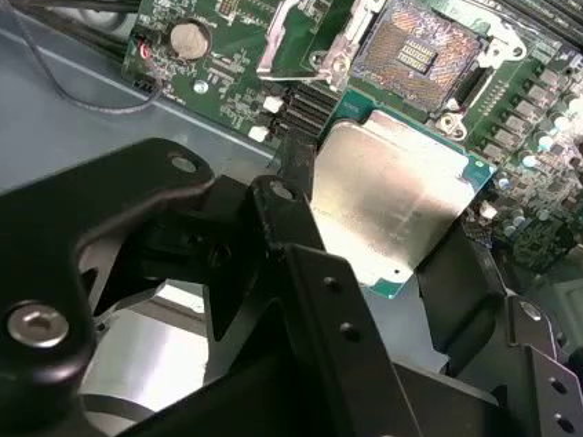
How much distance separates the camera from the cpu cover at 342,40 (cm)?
28.7 centimeters
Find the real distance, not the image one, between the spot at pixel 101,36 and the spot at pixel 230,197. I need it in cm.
25.4 centimeters
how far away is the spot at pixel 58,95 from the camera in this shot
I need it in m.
0.287 meters
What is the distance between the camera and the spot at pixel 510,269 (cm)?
35.2 centimeters
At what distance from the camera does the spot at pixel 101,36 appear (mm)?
327 millimeters
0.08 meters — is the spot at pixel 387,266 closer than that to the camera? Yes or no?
No
